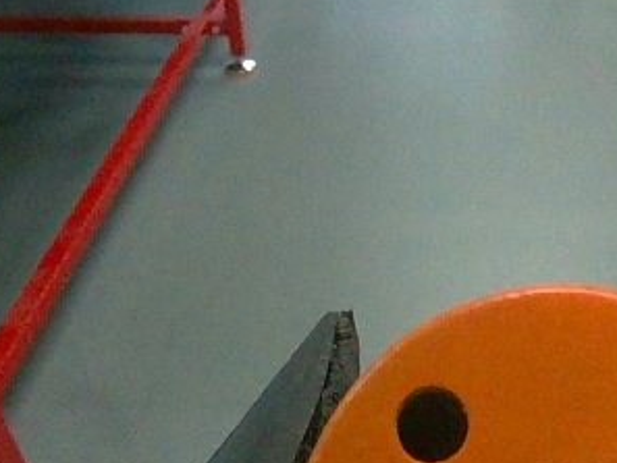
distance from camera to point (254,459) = 0.078 metres
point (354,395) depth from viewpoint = 0.068 metres
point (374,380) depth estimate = 0.070 metres
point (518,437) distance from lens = 0.065 metres
